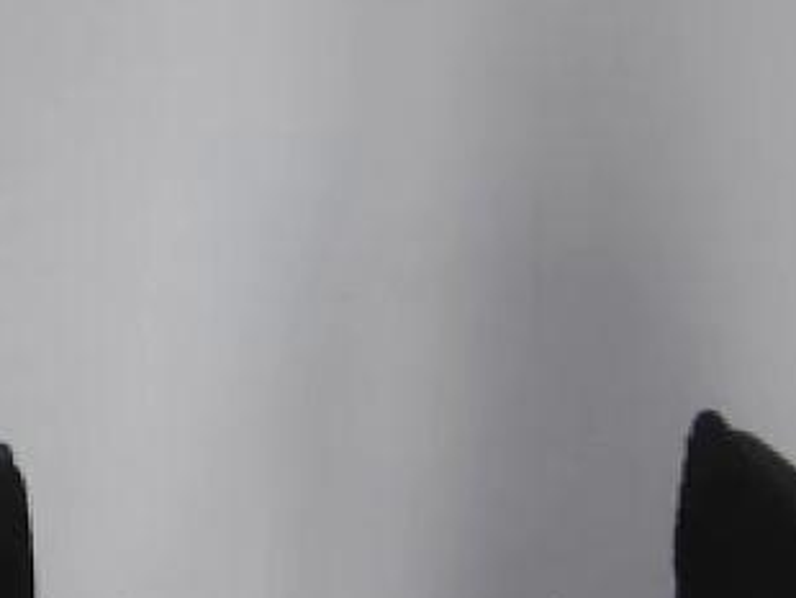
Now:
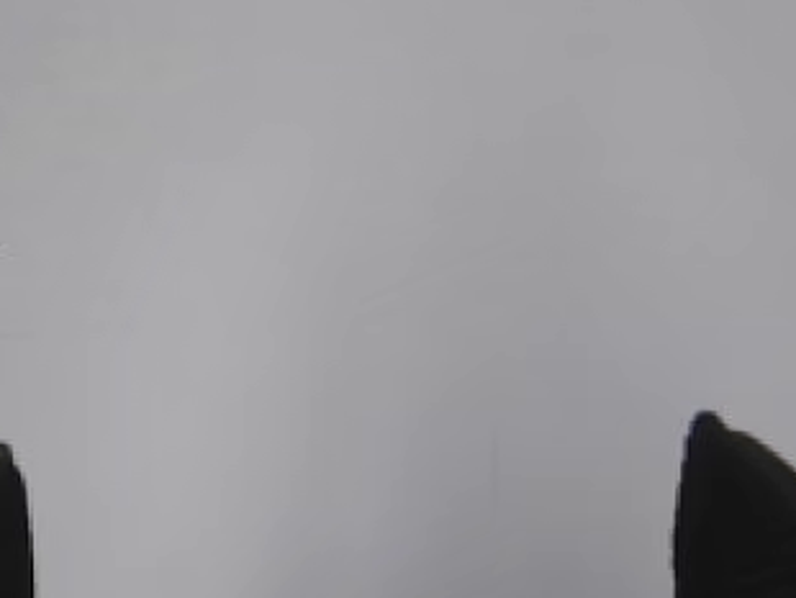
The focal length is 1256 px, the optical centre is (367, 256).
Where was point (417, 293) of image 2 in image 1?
[455, 12]
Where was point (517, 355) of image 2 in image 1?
[574, 89]
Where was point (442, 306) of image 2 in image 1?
[486, 28]
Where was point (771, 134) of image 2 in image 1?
out of view
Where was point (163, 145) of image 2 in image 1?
out of view
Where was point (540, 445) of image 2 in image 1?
[598, 202]
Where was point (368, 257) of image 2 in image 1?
out of view
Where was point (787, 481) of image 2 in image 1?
on the gripper
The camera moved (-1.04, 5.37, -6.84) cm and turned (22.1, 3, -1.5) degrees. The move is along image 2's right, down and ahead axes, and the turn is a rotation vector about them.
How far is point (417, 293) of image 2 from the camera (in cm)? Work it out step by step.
Match in image 1: (455, 12)
Lens distortion: small
Without the rotation = (455, 12) rotated by (-22.1, -3, 1.5) degrees = (388, 504)
Disparity in y = 504 − 293 = 211 px
Pixels from centre = 504 − 256 = 248 px
Depth = (focal length × move down − pixels from centre × move ahead) ÷ disparity = (1256 × 5.37 − 248 × (-6.84)) ÷ 211 = (6744.72 − (-1696.32)) ÷ 211 = 8441.04 ÷ 211 = 40.0 cm
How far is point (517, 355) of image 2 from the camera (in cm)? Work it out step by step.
Match in image 1: (574, 89)
Lens distortion: small
Without the rotation = (574, 89) rotated by (-22.1, -3, 1.5) degrees = (508, 586)
Disparity in y = 586 − 355 = 231 px
Pixels from centre = 586 − 256 = 330 px
Depth = (focal length × move down − pixels from centre × move ahead) ÷ disparity = (1256 × 5.37 − 330 × (-6.84)) ÷ 231 = (6744.72 − (-2257.2)) ÷ 231 = 9001.92 ÷ 231 = 39.0 cm
